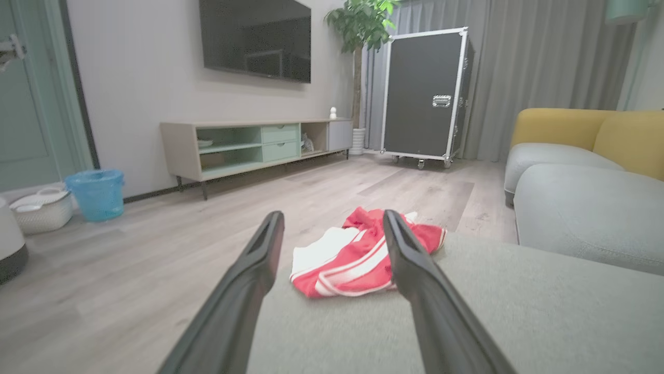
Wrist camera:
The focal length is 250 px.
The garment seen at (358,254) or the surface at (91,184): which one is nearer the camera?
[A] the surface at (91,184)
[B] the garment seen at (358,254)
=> [B] the garment seen at (358,254)
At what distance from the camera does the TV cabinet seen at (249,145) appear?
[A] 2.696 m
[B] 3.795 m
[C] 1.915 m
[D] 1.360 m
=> [C] 1.915 m
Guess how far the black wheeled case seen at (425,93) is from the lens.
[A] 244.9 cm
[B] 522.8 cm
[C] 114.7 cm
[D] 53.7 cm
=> [A] 244.9 cm
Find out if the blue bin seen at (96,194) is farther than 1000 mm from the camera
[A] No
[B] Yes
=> [B] Yes
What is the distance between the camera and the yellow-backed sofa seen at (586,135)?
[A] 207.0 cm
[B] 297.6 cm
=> [A] 207.0 cm
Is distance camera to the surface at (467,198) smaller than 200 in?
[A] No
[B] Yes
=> [B] Yes
